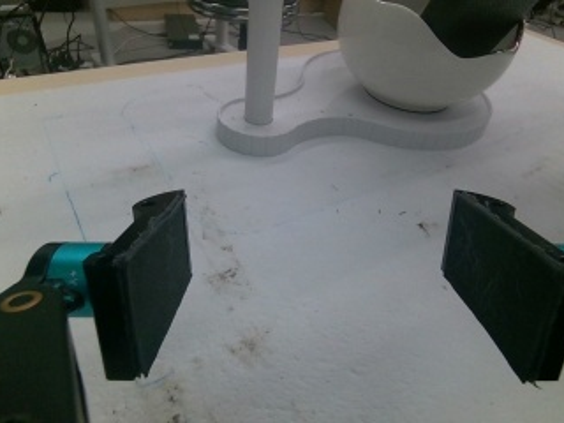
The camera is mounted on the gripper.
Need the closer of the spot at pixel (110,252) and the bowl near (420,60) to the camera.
spot at pixel (110,252)
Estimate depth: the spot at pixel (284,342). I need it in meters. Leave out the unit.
0.164
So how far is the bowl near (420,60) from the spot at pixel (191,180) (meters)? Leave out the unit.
0.171
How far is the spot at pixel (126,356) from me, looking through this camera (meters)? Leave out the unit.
0.073
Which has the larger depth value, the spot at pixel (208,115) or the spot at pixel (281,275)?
spot at pixel (208,115)
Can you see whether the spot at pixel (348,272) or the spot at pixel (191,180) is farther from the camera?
spot at pixel (191,180)
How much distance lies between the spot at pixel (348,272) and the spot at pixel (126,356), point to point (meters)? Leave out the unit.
0.138
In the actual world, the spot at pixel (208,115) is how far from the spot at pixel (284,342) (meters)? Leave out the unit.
0.194
